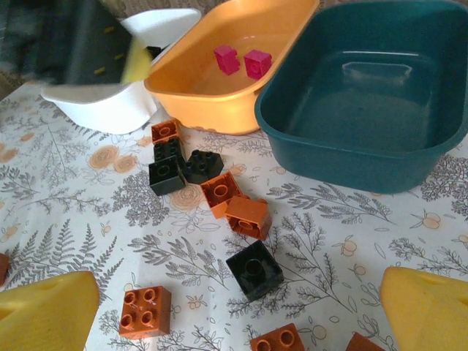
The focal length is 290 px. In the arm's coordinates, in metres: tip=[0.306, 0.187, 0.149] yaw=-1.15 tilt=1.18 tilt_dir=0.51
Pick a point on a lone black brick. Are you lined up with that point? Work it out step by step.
Lone black brick: pixel (254, 270)
Where the gripper would land if it went straight down: below the image
Error right in the image ≈ -0.013 m
Error up in the image ≈ 0.053 m
Image right, in the arm's axes = (cos(yaw), sin(yaw)) = (cos(-1.15), sin(-1.15)) = (0.408, -0.913)
Image up, in the arm's axes = (-sin(yaw), cos(yaw)) = (0.913, 0.408)
Move = error right × image right + error up × image up = -0.013 × (0.408, -0.913) + 0.053 × (0.913, 0.408) = (0.043, 0.033) m
Goal = tip + move = (0.306, 0.187) + (0.043, 0.033) = (0.349, 0.220) m
Distance to move = √(0.043² + 0.033²) = 0.054 m
Lined up (within 0.02 m)? 0.054 ≥ 0.02, so no
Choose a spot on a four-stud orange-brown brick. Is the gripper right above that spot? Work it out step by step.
Four-stud orange-brown brick: pixel (145, 311)
Where the gripper would land if it went straight down: below the image
Error right in the image ≈ -0.096 m
Error up in the image ≈ 0.030 m
Image right, in the arm's axes = (cos(yaw), sin(yaw)) = (cos(-1.15), sin(-1.15)) = (0.408, -0.913)
Image up, in the arm's axes = (-sin(yaw), cos(yaw)) = (0.913, 0.408)
Move = error right × image right + error up × image up = -0.096 × (0.408, -0.913) + 0.030 × (0.913, 0.408) = (-0.012, 0.100) m
Goal = tip + move = (0.306, 0.187) + (-0.012, 0.100) = (0.294, 0.287) m
Distance to move = √((-0.012)² + 0.100²) = 0.101 m
Lined up (within 0.02 m)? 0.101 ≥ 0.02, so no
